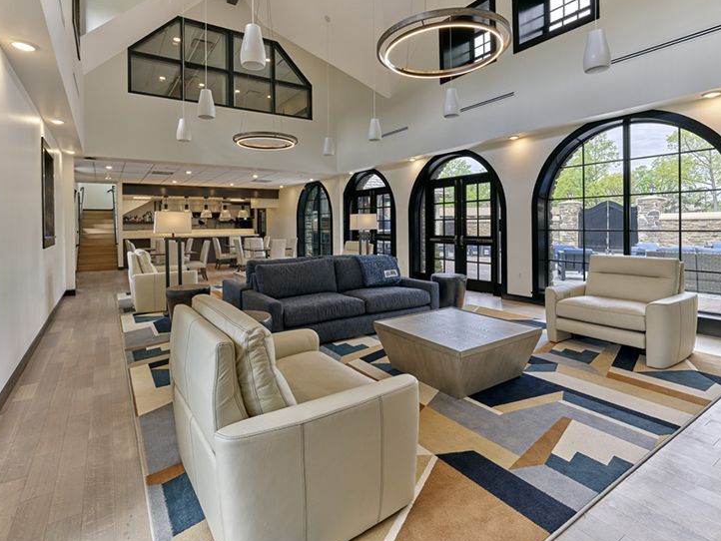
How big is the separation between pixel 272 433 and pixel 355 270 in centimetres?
393

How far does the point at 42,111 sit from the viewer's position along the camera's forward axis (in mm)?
4617

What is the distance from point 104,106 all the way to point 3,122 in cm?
487

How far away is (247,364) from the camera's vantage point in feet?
4.91

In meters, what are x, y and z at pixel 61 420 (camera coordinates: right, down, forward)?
(-1.92, 0.97, 2.69)

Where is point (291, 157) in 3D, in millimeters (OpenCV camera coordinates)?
(-1596, -2615, 9501)

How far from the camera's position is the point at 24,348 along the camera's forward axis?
12.3ft

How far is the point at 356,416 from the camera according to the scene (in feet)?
4.96

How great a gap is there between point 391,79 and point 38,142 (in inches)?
236

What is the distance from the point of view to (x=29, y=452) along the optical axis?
7.58 ft

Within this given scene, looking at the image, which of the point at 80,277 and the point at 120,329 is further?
the point at 80,277

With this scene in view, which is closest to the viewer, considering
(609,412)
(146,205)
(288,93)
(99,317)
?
(609,412)

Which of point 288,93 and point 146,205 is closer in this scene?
point 288,93

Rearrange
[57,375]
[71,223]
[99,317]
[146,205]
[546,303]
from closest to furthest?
[57,375] < [546,303] < [99,317] < [71,223] < [146,205]

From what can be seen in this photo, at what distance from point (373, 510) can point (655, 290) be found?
12.4ft

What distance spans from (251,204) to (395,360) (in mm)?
12531

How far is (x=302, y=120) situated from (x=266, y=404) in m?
9.11

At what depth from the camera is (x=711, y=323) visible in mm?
4623

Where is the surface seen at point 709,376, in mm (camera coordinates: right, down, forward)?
(2772, 842, 3321)

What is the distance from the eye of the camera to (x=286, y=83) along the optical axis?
9.44 m

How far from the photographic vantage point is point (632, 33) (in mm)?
4847

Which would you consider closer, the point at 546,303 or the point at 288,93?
the point at 546,303

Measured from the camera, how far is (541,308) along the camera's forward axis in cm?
611
